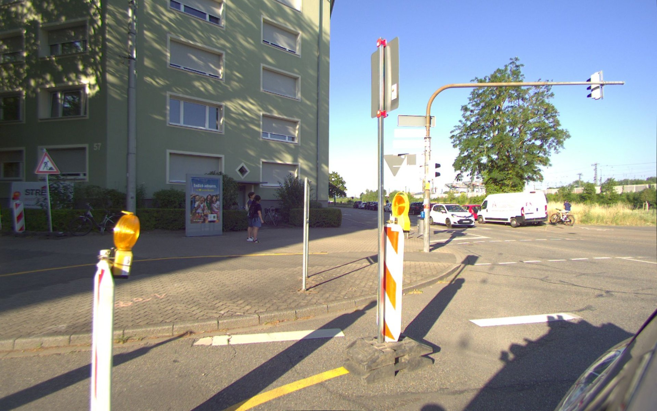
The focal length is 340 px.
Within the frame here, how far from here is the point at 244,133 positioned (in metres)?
20.5

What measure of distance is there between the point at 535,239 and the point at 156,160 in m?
17.7

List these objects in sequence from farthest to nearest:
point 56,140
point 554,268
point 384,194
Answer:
point 56,140 > point 554,268 > point 384,194

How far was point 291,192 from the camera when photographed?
65.0ft

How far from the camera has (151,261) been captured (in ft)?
25.7

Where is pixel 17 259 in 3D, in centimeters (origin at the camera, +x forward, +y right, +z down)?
(823, -742, 134)

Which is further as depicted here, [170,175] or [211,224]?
[170,175]

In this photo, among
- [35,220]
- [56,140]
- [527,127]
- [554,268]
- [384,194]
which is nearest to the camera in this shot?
[384,194]

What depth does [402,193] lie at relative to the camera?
3333 millimetres

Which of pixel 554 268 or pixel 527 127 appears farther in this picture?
pixel 527 127

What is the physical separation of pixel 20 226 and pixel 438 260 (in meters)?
14.4

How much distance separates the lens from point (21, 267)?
23.7ft

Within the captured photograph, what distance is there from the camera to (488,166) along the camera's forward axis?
42.0m

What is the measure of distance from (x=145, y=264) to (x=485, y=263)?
8.19 metres

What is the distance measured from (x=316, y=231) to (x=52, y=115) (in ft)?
48.2

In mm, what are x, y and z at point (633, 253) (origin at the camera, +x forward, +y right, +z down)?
(9733, 8871, 1428)

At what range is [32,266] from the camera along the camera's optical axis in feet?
24.1

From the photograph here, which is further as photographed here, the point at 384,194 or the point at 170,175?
the point at 170,175

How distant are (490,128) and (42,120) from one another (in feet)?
116

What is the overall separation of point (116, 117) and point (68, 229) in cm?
608

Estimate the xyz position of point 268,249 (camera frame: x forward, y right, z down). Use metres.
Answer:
(10.04, -1.64, 1.37)

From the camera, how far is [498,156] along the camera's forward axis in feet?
111

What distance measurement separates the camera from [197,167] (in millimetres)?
18935
